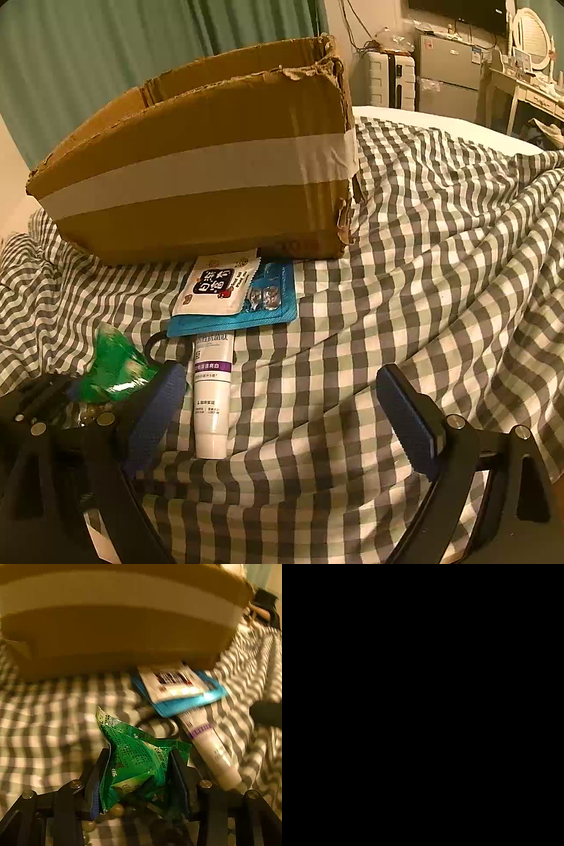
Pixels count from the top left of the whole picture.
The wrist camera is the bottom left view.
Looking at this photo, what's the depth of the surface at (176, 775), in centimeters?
~9.0 centimeters
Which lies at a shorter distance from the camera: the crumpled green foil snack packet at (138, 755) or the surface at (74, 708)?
The crumpled green foil snack packet at (138, 755)
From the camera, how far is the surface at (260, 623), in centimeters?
~116.2 centimeters
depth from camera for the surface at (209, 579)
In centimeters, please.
~11.2 centimeters
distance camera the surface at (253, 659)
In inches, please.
~10.5 inches
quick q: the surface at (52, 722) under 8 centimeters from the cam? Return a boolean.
False
